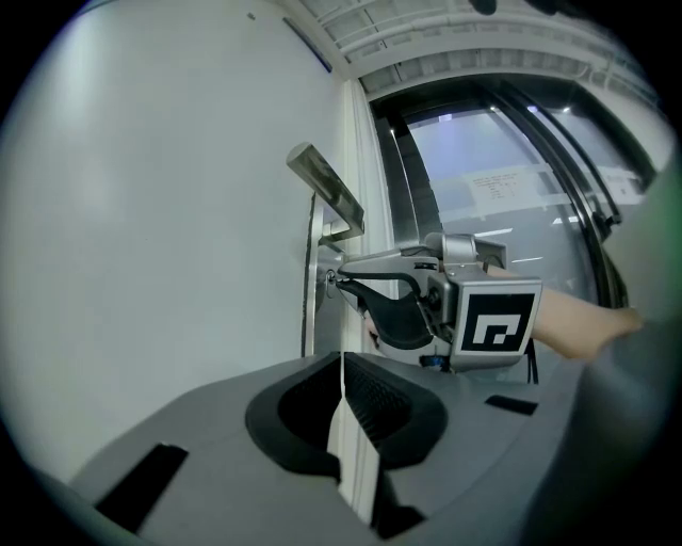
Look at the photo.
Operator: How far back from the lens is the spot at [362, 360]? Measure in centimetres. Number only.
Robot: 9.5
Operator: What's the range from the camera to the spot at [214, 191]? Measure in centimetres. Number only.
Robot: 10.3
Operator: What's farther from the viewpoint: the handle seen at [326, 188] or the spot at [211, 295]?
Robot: handle seen at [326, 188]
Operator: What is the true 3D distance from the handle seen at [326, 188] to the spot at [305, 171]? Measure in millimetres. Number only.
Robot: 28
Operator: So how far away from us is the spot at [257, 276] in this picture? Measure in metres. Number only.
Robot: 0.133
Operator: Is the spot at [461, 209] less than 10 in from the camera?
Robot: no
